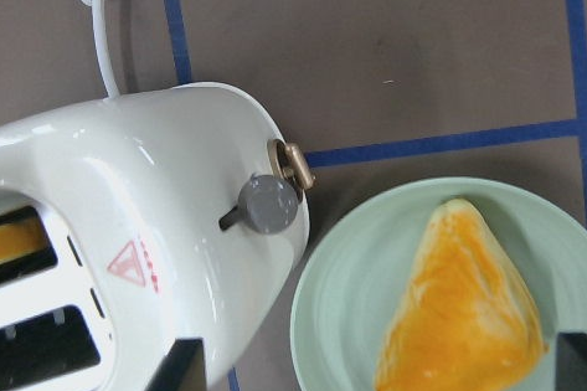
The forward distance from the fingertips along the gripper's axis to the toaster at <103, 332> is 56 millimeters.
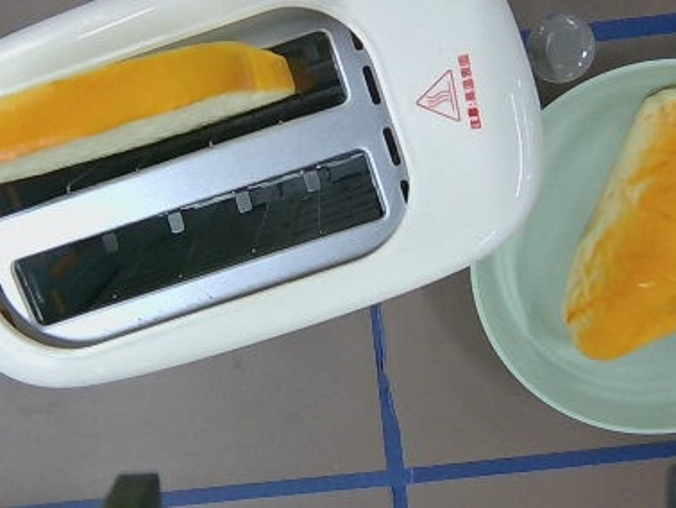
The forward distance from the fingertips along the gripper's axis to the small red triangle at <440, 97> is 121 millimeters.
